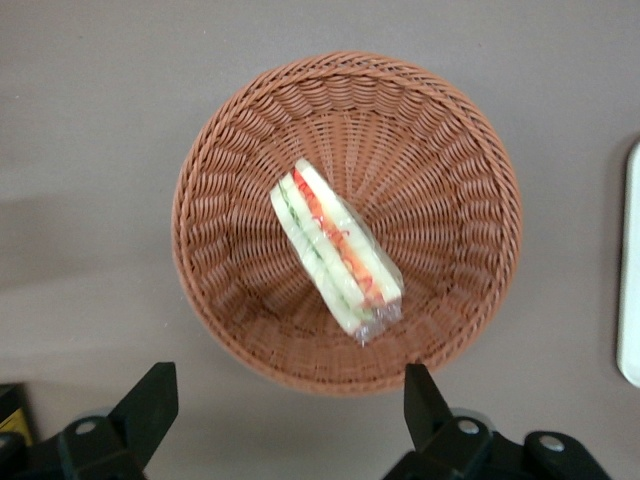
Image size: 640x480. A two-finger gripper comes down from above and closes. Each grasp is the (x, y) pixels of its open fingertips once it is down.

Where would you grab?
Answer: [[308, 290], [385, 246]]

